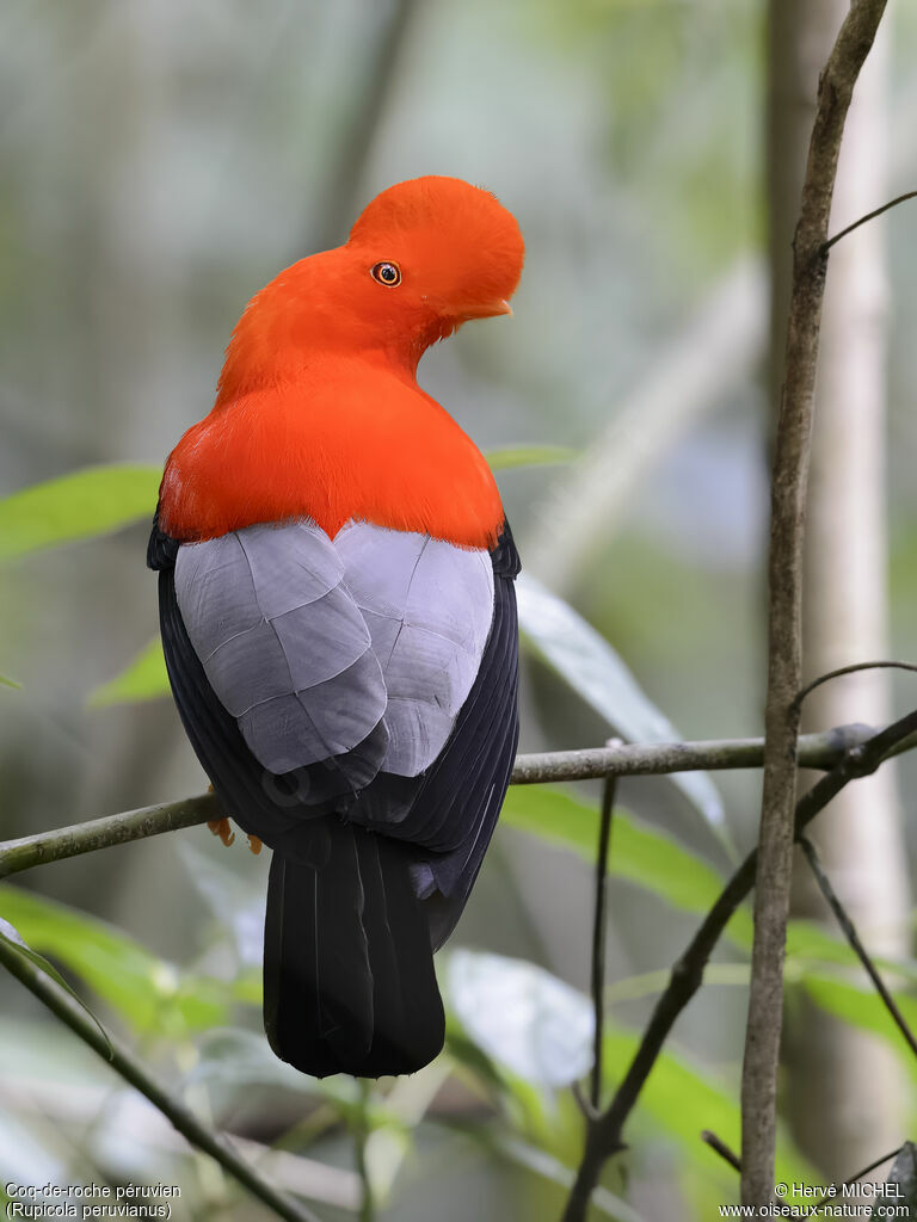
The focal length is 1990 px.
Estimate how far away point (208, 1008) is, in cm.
71.1
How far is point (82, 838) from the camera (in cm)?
55.1
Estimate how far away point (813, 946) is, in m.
0.653
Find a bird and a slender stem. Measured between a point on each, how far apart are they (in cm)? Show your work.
Bird: pixel (349, 622), depth ~ 59.9 cm
Slender stem: pixel (599, 934), depth ~ 61.7 cm
Gap in the image plane ~ 12.4 cm
Depth gap = 61.7 - 59.9 = 1.8 cm
Distance = sqrt(gap in the image plane**2 + depth gap**2) = sqrt(12.4**2 + 1.8**2) = 12.5 cm
